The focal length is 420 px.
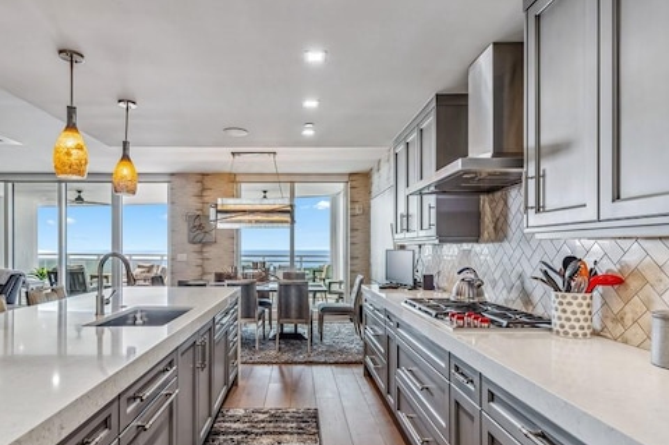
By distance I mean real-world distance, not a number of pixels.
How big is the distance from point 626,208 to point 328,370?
3.79 meters

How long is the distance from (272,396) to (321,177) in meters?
5.21

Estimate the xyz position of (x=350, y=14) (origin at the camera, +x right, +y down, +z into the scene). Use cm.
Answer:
(7, -102, 218)

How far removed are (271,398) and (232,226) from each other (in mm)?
3189

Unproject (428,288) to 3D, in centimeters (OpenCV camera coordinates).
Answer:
(88, 63, 408)

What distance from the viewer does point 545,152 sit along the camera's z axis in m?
1.92

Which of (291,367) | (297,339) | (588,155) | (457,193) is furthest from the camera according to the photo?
(297,339)

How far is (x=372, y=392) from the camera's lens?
389 cm

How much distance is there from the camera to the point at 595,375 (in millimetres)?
1281

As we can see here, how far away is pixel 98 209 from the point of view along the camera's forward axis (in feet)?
26.5

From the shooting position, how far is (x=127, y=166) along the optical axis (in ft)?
11.6

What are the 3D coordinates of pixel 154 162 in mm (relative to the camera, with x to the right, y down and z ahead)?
(-3067, -1009, 7031)

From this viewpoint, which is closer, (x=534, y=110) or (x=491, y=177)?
(x=534, y=110)

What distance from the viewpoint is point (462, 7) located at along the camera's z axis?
7.07ft

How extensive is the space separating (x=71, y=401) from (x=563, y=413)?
47.3 inches

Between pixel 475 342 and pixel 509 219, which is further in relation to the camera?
pixel 509 219

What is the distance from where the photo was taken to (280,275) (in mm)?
7200

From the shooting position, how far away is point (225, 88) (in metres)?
3.12

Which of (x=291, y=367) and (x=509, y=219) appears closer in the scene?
(x=509, y=219)

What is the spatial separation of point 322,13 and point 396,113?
1738 mm

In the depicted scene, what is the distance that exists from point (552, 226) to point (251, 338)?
5.03 m

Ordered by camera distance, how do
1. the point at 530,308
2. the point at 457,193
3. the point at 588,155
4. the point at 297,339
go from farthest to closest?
the point at 297,339 → the point at 457,193 → the point at 530,308 → the point at 588,155

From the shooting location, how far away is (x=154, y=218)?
8.28 meters
